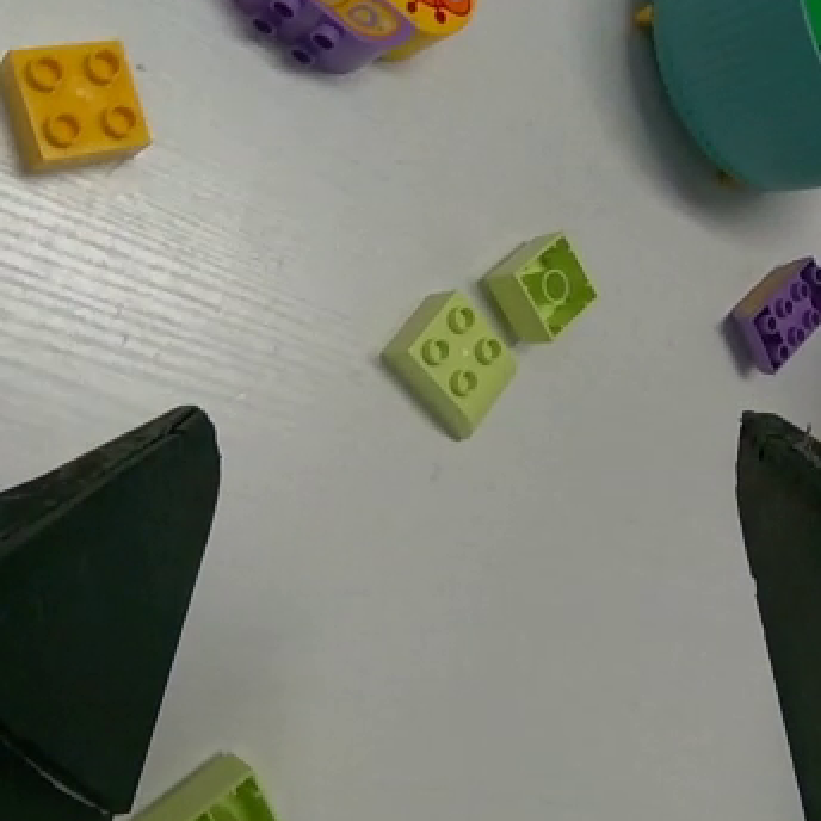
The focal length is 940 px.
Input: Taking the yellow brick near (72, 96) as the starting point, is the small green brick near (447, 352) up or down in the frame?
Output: down
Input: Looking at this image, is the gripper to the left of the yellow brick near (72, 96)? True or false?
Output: false
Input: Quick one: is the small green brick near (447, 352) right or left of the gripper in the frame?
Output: left
